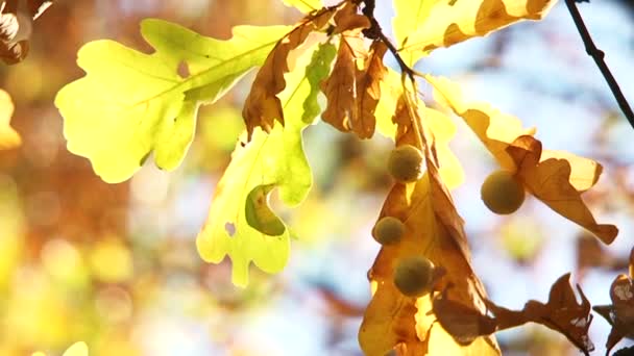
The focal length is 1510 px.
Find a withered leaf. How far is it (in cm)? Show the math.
Pixel: (530, 157)
Opposite edges: (425, 76), (617, 230)
Size in the image = √((617 − 425)² + (230 − 76)²) = 246 px
Actual size ≈ 8.7 cm
Distance = focal length × actual size ÷ size in the image = 1510 × 8.7 ÷ 246 = 53.4 cm
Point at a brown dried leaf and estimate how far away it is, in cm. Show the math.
Pixel: (273, 76)
Opposite edges: (247, 138), (324, 8)
Size in the image = √((324 − 247)² + (138 − 8)²) = 151 px
Actual size ≈ 5.5 cm
Distance = focal length × actual size ÷ size in the image = 1510 × 5.5 ÷ 151 = 55.0 cm
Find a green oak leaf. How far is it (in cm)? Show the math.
Pixel: (263, 177)
Opposite edges: (234, 283), (323, 44)
Size in the image = √((323 − 234)² + (283 − 44)²) = 255 px
Actual size ≈ 10.2 cm
Distance = focal length × actual size ÷ size in the image = 1510 × 10.2 ÷ 255 = 60.4 cm
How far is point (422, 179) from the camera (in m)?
0.55
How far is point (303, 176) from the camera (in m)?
0.60
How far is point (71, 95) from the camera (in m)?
0.59
